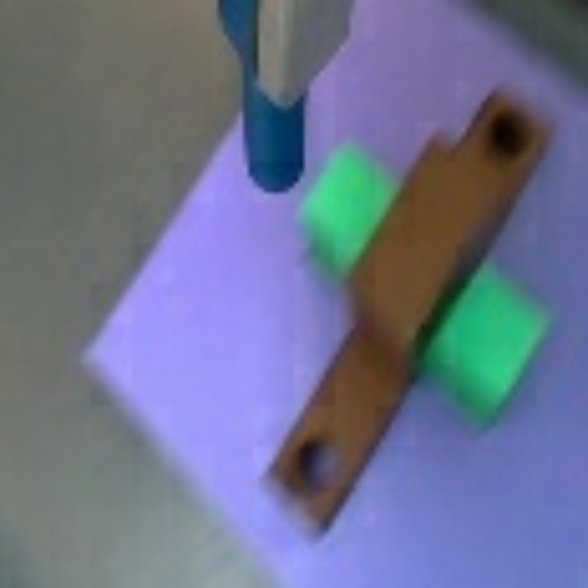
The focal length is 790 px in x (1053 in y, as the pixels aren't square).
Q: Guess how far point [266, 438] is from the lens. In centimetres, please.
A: Looking through the camera, point [266, 438] is about 38.4 centimetres away.
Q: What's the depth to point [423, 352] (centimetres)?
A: Point [423, 352] lies at roughly 36.0 centimetres from the camera.
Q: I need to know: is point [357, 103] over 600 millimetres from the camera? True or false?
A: False.
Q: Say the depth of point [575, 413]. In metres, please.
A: Looking through the camera, point [575, 413] is about 0.373 metres away.
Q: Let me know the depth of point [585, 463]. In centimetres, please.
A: Point [585, 463] appears at a camera distance of 36.9 centimetres.
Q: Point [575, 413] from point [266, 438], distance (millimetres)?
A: The actual distance between point [575, 413] and point [266, 438] is close to 138 millimetres.
